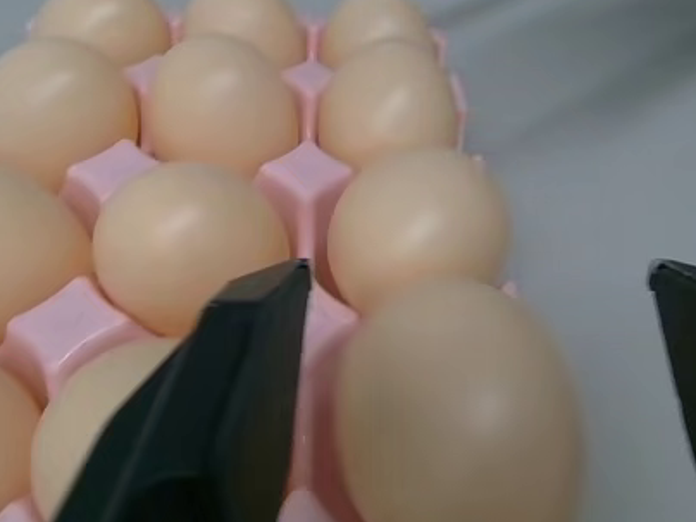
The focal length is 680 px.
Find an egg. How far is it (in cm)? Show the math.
Location: (188, 226)
Edges: (109, 293), (251, 188)
Apparent size = √((251 - 109)² + (293 - 188)²) = 177 px
Real size ≈ 3.6 cm
Distance = focal length · real size / apparent size = 680 · 3.6 / 177 = 13.8 cm
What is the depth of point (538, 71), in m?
0.27
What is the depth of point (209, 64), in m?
0.17
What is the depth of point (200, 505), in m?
0.06
